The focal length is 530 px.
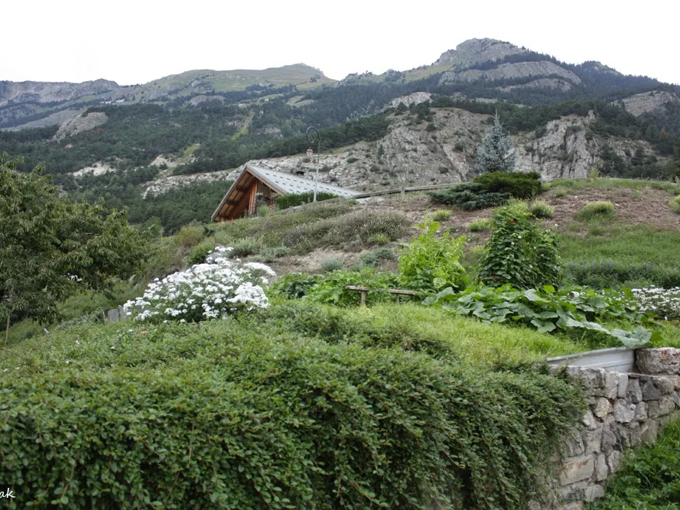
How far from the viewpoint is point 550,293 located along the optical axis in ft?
22.6

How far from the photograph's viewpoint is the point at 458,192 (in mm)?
18975

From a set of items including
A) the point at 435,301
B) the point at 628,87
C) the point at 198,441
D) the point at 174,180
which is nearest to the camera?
the point at 198,441

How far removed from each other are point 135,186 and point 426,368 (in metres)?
57.6

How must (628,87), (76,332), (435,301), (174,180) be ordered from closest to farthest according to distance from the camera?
(76,332) → (435,301) → (174,180) → (628,87)

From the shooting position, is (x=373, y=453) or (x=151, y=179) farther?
(x=151, y=179)

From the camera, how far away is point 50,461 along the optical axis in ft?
8.02

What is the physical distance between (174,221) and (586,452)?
38084 mm

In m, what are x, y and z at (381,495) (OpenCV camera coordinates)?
(0.25, 1.45, 3.23)

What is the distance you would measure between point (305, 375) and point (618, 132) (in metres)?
57.9

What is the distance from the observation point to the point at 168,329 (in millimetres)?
5359

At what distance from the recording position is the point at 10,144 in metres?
66.9

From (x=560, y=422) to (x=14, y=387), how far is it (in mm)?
3858

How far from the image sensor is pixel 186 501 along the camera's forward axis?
2685mm

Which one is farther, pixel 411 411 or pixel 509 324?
pixel 509 324

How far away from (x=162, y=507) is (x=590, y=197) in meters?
18.1

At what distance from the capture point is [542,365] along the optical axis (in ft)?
15.4

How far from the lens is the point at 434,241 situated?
8.61 meters

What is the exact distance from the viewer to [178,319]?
639 cm

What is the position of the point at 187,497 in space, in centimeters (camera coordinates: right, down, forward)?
(-77, 122, 270)

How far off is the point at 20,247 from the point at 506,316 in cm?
1118

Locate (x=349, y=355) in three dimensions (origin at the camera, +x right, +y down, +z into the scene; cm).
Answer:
(7, 71, 379)

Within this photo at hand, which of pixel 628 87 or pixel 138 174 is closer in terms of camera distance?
pixel 138 174
